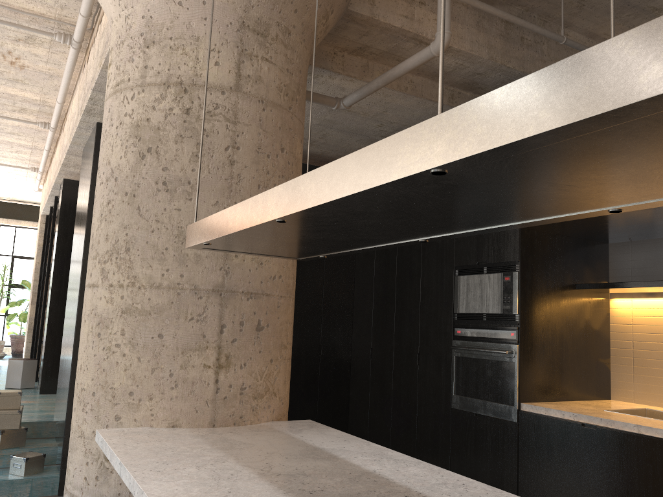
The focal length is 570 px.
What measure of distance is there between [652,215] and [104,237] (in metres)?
3.11

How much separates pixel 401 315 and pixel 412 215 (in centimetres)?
388

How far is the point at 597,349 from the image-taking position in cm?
441

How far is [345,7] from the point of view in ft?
11.1

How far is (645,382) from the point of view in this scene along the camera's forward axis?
13.8 ft

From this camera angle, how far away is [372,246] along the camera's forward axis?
200 cm

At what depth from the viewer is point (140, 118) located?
2.69 m

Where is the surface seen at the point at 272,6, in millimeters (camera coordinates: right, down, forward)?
(-292, -1204, 2858)

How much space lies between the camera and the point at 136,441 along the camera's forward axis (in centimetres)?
218

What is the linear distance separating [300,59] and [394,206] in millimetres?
2007

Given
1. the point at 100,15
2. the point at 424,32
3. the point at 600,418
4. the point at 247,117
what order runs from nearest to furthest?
the point at 247,117, the point at 600,418, the point at 424,32, the point at 100,15

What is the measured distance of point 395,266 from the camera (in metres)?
5.36

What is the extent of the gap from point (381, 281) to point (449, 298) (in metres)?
1.00

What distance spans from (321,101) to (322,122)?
3.45 feet

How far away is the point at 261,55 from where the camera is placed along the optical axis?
281cm

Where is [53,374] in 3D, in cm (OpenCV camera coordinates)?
(-326, 148, 673)

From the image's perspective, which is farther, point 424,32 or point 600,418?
point 424,32

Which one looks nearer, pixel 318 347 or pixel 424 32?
pixel 424 32

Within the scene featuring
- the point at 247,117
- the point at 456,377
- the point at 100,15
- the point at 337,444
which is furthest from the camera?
the point at 456,377

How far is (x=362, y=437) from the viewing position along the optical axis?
5.53 meters

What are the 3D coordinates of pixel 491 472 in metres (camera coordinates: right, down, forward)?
(1.14, 1.59, 4.08)

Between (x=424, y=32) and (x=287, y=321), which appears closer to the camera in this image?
(x=287, y=321)

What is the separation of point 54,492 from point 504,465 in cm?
340
